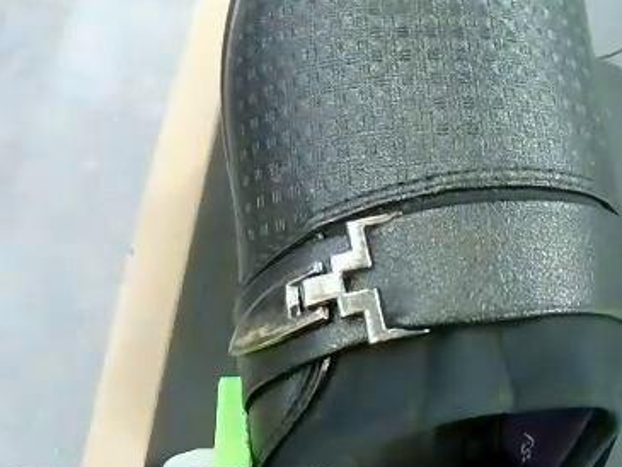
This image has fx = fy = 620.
Note to self: check how much farther the spot at pixel 0,191 is from the camera than the spot at pixel 186,188.
A) 82.2 cm
B) 19.6 cm
C) 40.1 cm
D) 168.6 cm
Answer: A) 82.2 cm
Work out how far the spot at pixel 205,259 is from the camera's viewpoint.
A) 27.1 cm
B) 15.3 cm
C) 84.4 cm
D) 47.8 cm
Answer: A) 27.1 cm
How far away from the viewer does the spot at pixel 609,190 sit?
A) 16.2 cm
B) 25.5 cm
C) 10.4 cm
Answer: C) 10.4 cm
Is the separation between the spot at pixel 391,140 and the camera under 6 cm?
A) No
B) Yes
Answer: A) No
Compute the depth of the spot at pixel 188,150 in camera coordinates.
A) 51.1 cm
B) 72.6 cm
C) 35.9 cm
Answer: C) 35.9 cm
does the camera sit more than 52 cm from the spot at pixel 135,137
A) No
B) Yes
Answer: B) Yes
Find the real distance, not the image one, between the spot at pixel 188,150 and the spot at pixel 609,190.
A) 28.8 cm
B) 52.2 cm
C) 171.4 cm
D) 94.6 cm
Answer: A) 28.8 cm
